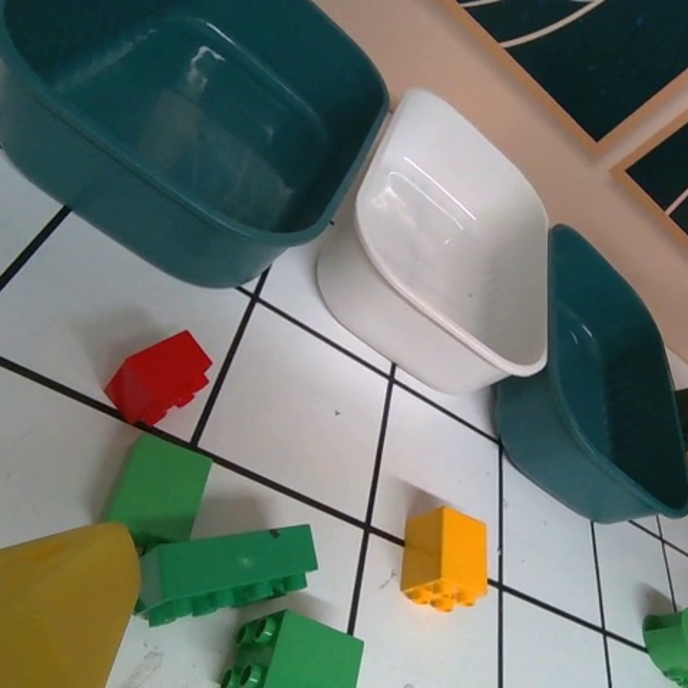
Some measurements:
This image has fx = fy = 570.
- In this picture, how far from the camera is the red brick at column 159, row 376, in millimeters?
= 229
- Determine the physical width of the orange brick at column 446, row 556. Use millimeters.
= 44
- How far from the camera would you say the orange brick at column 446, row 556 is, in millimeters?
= 280
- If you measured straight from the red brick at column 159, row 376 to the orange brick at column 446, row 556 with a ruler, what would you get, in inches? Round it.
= 6
